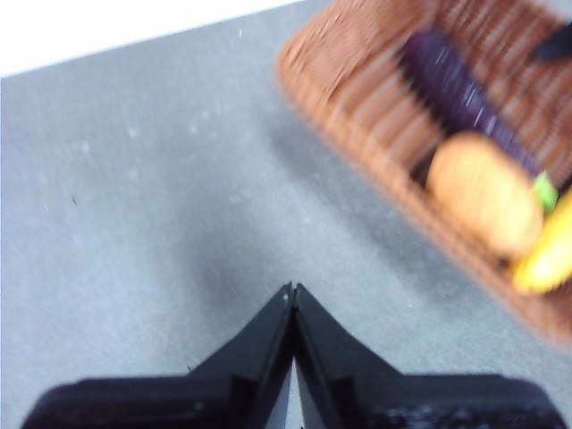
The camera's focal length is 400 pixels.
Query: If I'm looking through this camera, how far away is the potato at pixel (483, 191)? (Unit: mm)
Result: 317mm, roughly.
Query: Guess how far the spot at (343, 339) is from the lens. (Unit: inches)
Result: Maybe 3.6in.
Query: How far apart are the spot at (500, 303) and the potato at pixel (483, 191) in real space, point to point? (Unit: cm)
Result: I'd say 19.0cm.
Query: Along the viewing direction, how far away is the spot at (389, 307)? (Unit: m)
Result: The depth is 0.443m.
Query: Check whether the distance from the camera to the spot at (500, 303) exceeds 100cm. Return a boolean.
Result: False
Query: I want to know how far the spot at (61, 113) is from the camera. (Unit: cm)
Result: Close to 59.6cm.
